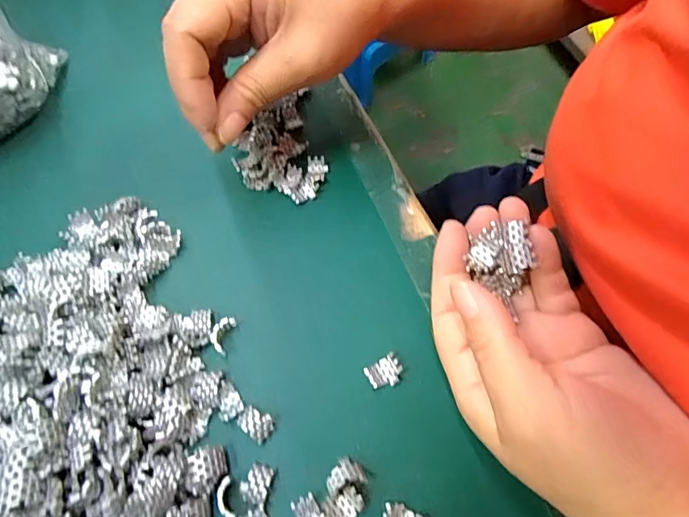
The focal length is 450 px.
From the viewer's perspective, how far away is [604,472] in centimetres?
14.4

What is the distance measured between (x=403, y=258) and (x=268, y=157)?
0.10 meters

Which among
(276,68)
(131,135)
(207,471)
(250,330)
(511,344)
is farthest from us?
(131,135)

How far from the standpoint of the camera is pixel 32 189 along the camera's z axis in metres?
0.28

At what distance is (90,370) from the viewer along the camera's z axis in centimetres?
18.9

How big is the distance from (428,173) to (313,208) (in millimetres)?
1013

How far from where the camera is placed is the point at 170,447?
0.19 metres

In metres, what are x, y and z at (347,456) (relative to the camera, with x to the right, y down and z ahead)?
(0.001, 0.087, 0.200)

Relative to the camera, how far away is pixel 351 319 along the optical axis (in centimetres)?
23.3

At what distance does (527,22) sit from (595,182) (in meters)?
0.15

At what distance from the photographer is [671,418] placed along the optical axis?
0.16m

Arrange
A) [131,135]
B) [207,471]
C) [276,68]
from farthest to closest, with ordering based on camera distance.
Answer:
[131,135]
[276,68]
[207,471]

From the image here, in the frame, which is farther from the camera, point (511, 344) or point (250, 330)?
point (250, 330)

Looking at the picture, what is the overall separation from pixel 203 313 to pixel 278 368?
0.05 meters

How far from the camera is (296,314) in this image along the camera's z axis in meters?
0.23

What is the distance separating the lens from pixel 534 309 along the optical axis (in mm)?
208

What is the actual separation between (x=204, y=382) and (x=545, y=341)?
0.15m

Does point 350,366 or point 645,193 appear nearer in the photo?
point 645,193

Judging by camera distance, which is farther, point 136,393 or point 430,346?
point 430,346

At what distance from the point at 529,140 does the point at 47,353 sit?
1239 mm

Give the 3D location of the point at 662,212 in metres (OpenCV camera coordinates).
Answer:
(0.119, -0.017, 0.170)

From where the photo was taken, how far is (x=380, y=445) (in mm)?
203

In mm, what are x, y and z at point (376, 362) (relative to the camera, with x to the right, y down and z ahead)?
(15, 50, 221)
